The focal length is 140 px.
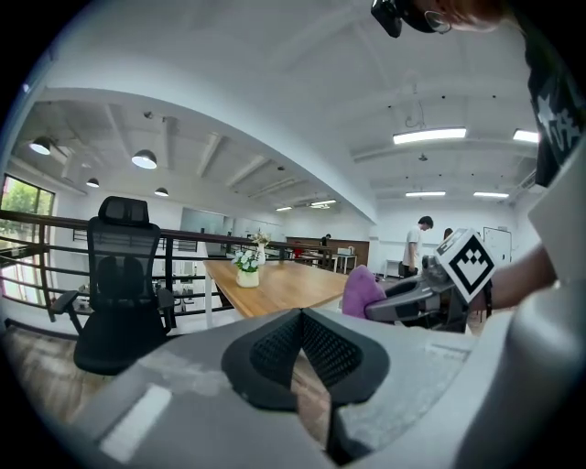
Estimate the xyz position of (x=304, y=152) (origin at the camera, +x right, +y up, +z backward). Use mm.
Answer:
(138, 1350, -2000)

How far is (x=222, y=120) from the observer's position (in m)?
1.078

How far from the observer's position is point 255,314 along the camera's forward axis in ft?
1.314

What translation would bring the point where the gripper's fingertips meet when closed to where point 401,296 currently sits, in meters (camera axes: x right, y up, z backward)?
(0.147, -0.034, -0.055)

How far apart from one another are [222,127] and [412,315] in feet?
6.222

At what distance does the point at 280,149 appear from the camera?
1640 mm

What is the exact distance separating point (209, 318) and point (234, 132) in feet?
6.350

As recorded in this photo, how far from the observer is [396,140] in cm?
168.0

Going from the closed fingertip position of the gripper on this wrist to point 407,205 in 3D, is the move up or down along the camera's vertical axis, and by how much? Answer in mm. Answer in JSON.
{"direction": "up", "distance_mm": 1230}

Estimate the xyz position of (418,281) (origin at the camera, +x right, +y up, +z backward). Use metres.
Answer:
(0.200, -0.072, -0.175)

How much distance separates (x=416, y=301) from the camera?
0.459 ft

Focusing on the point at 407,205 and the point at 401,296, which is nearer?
the point at 401,296

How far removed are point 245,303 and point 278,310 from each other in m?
0.124

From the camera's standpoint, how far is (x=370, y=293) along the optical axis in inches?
7.83

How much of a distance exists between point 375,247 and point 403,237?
111.6 cm

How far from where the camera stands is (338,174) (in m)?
2.803

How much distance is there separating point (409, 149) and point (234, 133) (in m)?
3.550

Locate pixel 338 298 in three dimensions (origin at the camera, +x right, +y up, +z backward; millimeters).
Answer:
(223, -321, -676)

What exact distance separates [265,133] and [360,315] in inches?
77.14

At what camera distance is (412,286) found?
0.188 metres

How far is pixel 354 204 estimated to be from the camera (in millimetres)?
3377
